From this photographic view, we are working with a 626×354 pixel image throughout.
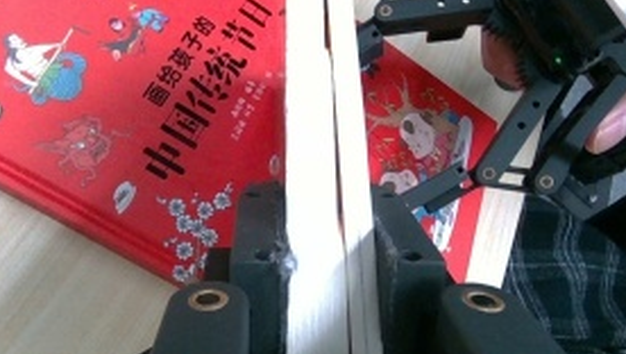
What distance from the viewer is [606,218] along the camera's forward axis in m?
0.469

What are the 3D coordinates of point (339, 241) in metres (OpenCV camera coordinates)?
(0.004, 0.012, 0.090)

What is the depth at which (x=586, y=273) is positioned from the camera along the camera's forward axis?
0.374 meters

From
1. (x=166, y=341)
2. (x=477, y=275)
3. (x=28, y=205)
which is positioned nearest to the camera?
(x=166, y=341)

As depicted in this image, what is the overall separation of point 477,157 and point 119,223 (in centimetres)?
19.9

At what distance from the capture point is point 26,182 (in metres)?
0.166

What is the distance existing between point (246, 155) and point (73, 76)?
0.077 m

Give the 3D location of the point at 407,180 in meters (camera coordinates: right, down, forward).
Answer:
(0.047, 0.002, 0.254)

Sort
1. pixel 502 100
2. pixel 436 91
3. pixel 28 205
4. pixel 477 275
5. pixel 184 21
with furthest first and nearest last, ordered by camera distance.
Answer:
pixel 502 100
pixel 436 91
pixel 477 275
pixel 184 21
pixel 28 205

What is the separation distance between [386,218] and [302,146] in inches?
0.91

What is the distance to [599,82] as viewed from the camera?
8.26 inches

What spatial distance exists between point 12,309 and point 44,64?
9.3 centimetres

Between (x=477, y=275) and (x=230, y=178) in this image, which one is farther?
(x=477, y=275)

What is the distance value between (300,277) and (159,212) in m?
0.117

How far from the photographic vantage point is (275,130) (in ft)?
0.736

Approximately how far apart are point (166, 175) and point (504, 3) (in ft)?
0.517

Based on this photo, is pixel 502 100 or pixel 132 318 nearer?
pixel 132 318

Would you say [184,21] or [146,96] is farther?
[184,21]

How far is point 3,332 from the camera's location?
15.6 cm

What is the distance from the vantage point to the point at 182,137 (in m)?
0.201

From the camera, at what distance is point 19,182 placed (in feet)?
0.541

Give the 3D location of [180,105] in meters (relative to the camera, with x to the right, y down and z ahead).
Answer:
(-0.057, -0.030, 0.206)

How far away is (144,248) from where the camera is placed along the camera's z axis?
17.8 cm
